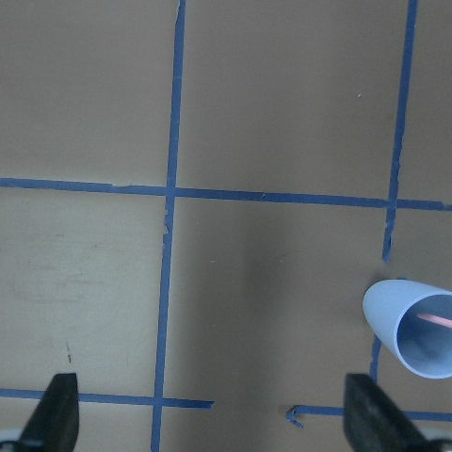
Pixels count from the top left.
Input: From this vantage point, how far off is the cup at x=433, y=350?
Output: about 0.424 metres
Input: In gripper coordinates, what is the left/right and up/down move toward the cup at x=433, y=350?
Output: 0.239 metres to the right / 0.092 metres down
